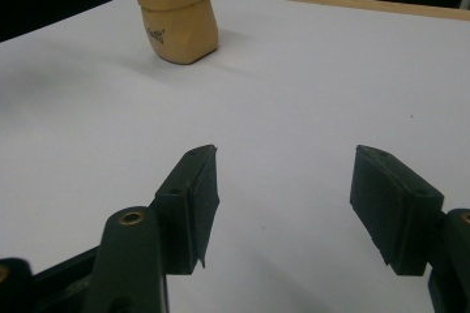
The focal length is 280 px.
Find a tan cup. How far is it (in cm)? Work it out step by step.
Pixel: (179, 20)
Edge pixels: (146, 31), (217, 31)
Span in pixels = 217 − 146 = 71 px
Physical span ≈ 7.5 cm
Depth = focal length × physical span / span in pixels = 280 × 7.5 / 71 = 29.6 cm
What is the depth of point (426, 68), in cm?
25.1
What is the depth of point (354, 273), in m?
0.136
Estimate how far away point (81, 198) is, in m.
0.193
